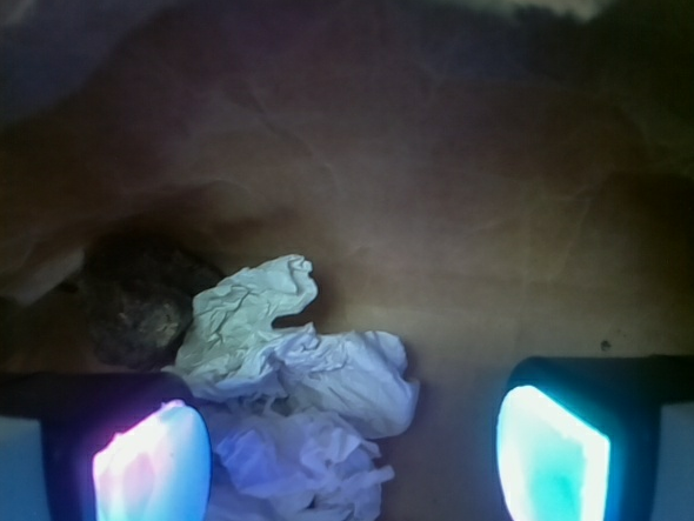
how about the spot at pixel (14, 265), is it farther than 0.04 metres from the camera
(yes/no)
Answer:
Yes.
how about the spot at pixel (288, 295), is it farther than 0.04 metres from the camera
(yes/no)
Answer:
Yes.
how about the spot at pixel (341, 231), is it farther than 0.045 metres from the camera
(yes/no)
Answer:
Yes.
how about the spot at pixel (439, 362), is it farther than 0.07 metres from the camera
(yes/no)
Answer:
Yes.
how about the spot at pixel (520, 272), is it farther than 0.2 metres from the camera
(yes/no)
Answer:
No.
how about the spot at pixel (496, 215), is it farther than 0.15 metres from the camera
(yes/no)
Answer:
No.
